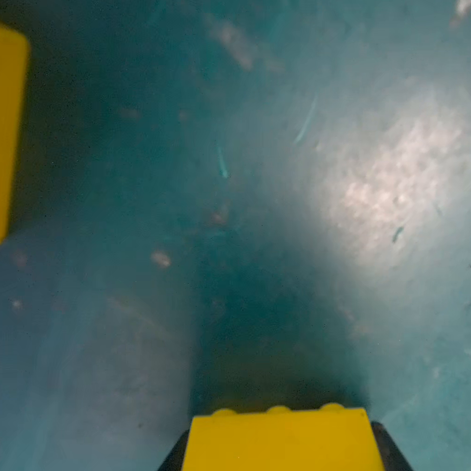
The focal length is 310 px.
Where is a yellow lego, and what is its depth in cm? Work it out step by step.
Position in the image: (280, 460)
Opposite edges: (184, 457), (380, 457)
Size in pixels = 380 - 184 = 196 px
Real size ≈ 4.8 cm
Distance from the camera = focal length × real size / size in pixels = 310 × 4.8 / 196 = 7.6 cm
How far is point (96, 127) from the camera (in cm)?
6.2
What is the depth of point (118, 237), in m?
0.07
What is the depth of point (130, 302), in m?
0.08
